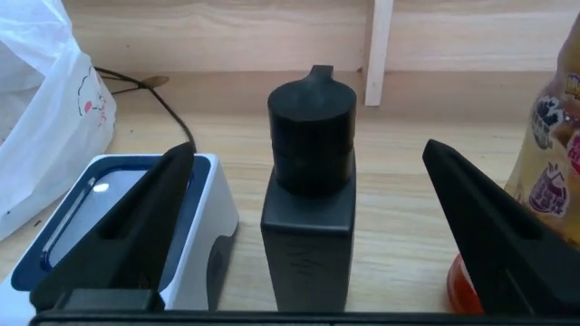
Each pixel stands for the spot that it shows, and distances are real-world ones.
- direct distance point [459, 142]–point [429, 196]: 8.3 cm
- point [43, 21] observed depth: 27.1 cm
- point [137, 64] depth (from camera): 50.1 cm
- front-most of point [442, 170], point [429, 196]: Point [442, 170]
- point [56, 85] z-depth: 24.2 cm
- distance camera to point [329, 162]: 10.2 cm
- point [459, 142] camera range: 29.0 cm
